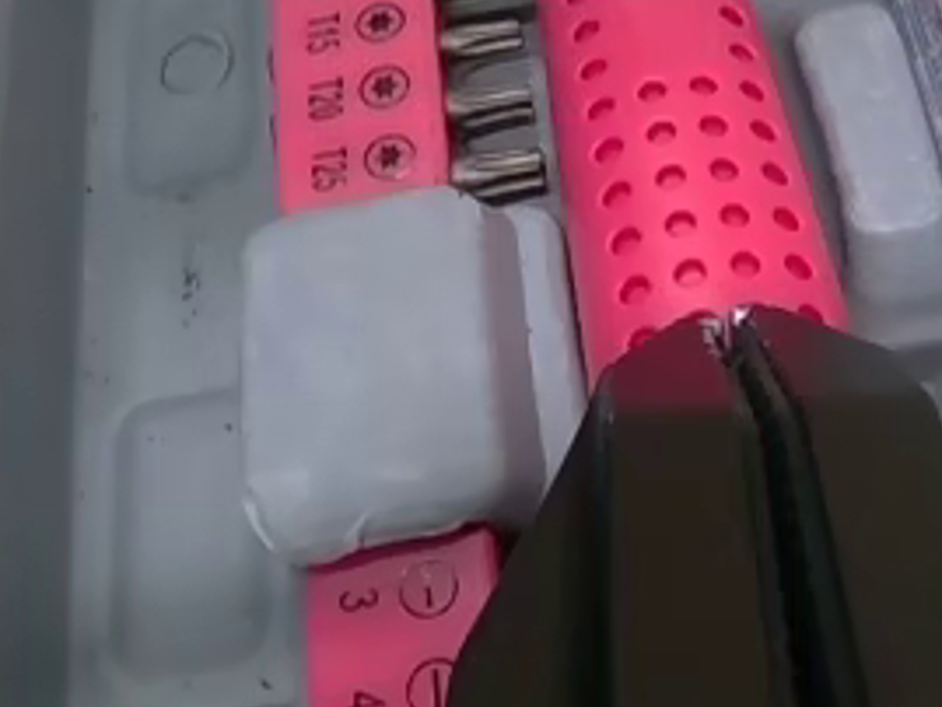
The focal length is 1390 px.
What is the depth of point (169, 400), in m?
0.127
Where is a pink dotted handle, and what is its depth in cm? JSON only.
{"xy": [695, 218], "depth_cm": 11.3}
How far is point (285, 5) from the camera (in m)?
0.132
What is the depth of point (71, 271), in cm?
13.2
